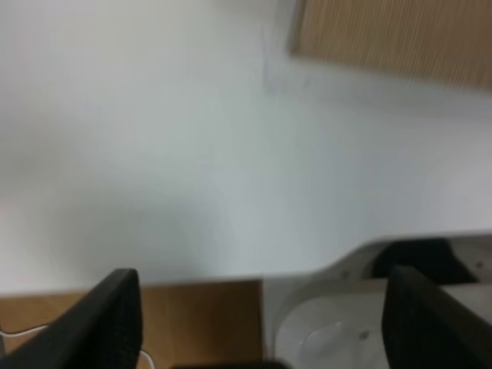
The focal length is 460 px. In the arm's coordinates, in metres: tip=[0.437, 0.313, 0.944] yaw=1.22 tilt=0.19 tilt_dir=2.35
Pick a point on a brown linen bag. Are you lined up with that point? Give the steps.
Brown linen bag: at (396, 39)
Going straight down, the gripper lands at: (226, 154)
Error right in the image ≈ 0.112 m
Error up in the image ≈ 0.081 m
Image right, in the arm's axes = (cos(yaw), sin(yaw)) = (cos(1.22), sin(1.22)) = (0.344, 0.939)
Image up, in the arm's axes = (-sin(yaw), cos(yaw)) = (-0.939, 0.344)
Move = error right * image right + error up * image up = 0.112 * (0.344, 0.939) + 0.081 * (-0.939, 0.344) = (-0.038, 0.133) m
New position = tip + move = (0.437, 0.313) + (-0.038, 0.133) = (0.399, 0.446) m
Length of the move = sqrt((-0.038)^2 + 0.133^2) = 0.138 m
Lined up (within 0.02 m)? 0.138 >= 0.02, so no
